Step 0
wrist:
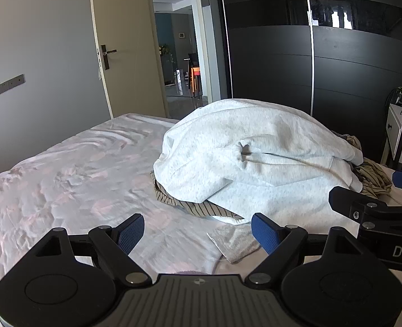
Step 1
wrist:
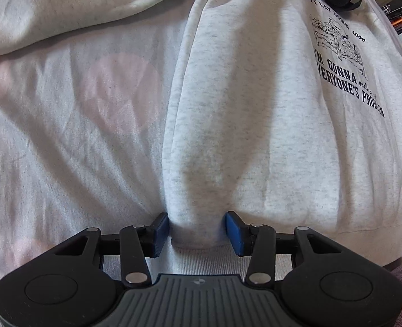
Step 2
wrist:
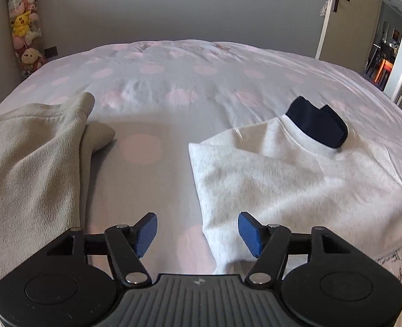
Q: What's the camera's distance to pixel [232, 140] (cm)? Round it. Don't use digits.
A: thirty-two centimetres
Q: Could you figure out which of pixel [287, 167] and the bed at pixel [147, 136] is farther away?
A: the bed at pixel [147, 136]
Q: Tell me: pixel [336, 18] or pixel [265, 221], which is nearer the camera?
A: pixel [265, 221]
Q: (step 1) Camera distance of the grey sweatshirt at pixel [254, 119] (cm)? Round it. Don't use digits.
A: sixteen centimetres
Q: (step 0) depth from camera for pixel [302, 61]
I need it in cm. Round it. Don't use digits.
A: one hundred thirty-one centimetres
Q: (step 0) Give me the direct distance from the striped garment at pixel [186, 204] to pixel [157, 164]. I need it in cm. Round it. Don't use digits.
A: seventeen centimetres
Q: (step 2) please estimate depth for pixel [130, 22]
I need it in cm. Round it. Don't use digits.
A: one hundred thirty centimetres
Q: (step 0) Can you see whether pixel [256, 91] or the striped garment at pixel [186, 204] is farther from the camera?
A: pixel [256, 91]
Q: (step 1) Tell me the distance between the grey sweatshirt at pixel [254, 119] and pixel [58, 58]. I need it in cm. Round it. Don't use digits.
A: eighteen centimetres
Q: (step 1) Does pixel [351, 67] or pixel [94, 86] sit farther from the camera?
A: pixel [351, 67]
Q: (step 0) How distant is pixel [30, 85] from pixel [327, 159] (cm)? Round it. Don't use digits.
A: two hundred eighteen centimetres
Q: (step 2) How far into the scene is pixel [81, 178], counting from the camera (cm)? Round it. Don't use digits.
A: twenty-three centimetres
